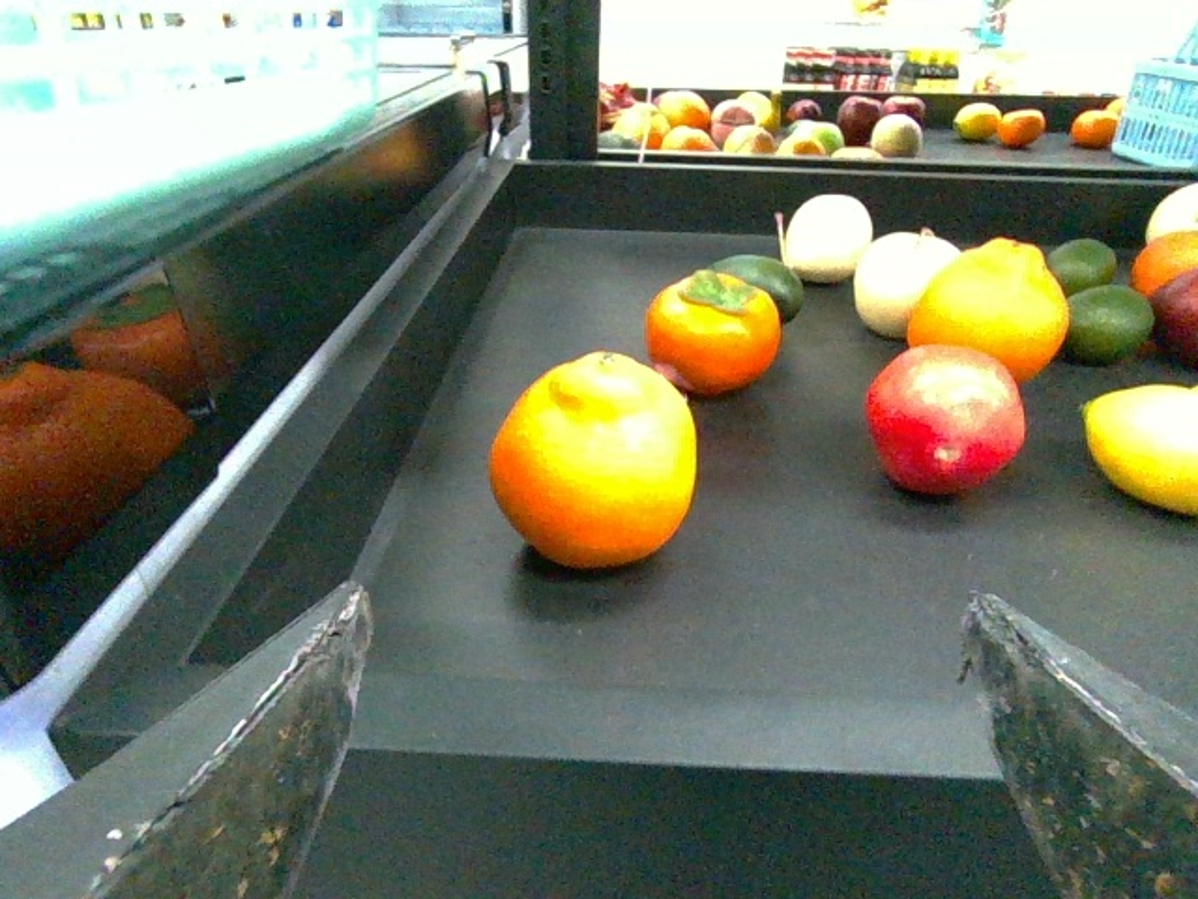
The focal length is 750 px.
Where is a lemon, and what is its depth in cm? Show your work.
Position in the image: (1146, 448)
Edge pixels: (1139, 386), (1139, 499)
Span in pixels = 499 - 386 = 113 px
Actual span ~ 6.1 cm
Distance = focal length * actual span / span in pixels = 750 * 6.1 / 113 = 40.5 cm
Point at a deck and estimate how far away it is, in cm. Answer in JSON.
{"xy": [787, 583], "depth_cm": 34.7}
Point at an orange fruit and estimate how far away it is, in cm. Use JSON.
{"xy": [594, 459], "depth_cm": 30.8}
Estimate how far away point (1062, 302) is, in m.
0.48
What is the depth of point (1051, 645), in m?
0.09
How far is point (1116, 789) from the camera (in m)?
0.07
